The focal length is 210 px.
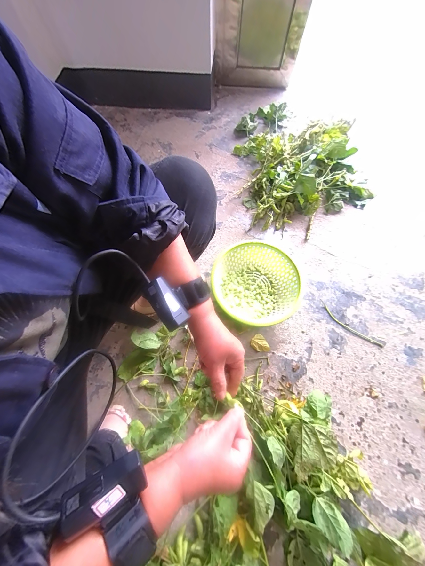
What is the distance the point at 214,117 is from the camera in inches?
41.89

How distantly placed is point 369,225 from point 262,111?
762mm

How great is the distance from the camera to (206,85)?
1.054 m

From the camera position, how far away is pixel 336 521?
42.3 centimetres

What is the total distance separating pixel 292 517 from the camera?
42.2cm

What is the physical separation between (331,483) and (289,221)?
0.783 metres

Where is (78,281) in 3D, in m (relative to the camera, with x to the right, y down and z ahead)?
(-0.157, -0.001, 0.243)

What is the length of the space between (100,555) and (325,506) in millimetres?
488

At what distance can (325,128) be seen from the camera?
927 mm

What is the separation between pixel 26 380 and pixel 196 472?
19.5 cm

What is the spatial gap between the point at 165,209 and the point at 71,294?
0.510ft

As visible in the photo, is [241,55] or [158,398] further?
[241,55]

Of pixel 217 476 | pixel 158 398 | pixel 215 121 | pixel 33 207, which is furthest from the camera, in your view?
pixel 215 121

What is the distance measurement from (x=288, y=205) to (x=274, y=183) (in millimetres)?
110

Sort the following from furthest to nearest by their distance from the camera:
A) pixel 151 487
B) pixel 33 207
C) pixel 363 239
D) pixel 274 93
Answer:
pixel 274 93 → pixel 363 239 → pixel 151 487 → pixel 33 207

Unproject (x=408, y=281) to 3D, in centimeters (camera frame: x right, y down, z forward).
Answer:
(70.6, -0.5, 74.9)

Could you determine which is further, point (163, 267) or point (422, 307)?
point (422, 307)

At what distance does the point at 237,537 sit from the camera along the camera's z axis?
17.15 inches

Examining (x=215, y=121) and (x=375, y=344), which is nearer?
(x=375, y=344)

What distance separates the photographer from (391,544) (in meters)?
0.436

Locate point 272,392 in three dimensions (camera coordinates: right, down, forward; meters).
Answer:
(0.175, 0.319, 0.607)

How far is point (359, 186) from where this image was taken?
86.0 centimetres

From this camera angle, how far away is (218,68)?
1.227 metres
